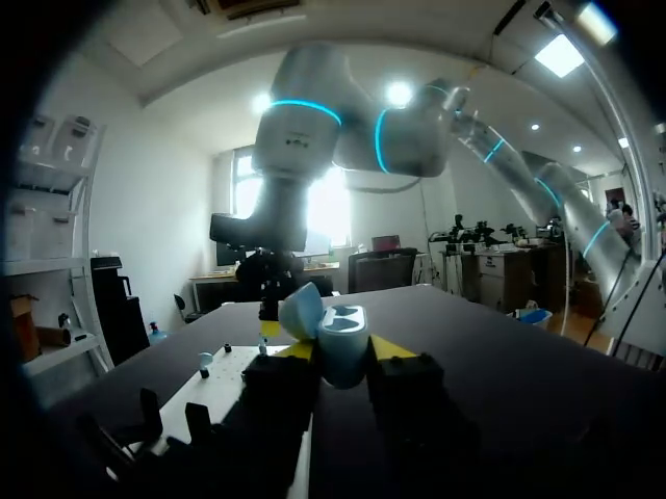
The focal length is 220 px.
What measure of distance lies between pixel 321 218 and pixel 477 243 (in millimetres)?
1835

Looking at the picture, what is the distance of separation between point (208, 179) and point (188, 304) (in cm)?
169.2

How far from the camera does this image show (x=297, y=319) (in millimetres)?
99

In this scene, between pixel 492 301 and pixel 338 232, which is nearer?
pixel 492 301

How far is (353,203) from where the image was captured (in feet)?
9.036

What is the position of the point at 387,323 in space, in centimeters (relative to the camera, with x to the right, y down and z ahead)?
(8.3, 13.0, 38.8)

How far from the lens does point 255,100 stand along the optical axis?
1.765m

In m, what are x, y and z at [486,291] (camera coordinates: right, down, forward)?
(1.238, 0.323, 1.577)

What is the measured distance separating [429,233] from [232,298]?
2602 mm

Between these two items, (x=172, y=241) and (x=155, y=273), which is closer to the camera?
(x=155, y=273)

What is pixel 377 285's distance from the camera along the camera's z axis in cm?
127.9

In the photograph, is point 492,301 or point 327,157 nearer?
point 327,157

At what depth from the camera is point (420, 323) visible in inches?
14.20

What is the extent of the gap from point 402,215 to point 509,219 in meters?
1.653

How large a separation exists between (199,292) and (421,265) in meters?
2.696

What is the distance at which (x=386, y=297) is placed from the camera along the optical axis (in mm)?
578

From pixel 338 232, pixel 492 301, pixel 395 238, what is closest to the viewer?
pixel 492 301

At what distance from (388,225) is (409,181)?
2.318 ft

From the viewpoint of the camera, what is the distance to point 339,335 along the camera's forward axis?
0.098 meters

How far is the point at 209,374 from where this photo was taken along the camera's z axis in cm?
20.7

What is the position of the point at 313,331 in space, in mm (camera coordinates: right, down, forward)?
(-15, 39, 105)

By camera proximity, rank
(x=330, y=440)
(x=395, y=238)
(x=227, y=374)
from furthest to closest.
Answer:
1. (x=395, y=238)
2. (x=227, y=374)
3. (x=330, y=440)

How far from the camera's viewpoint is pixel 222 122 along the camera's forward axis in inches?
77.13
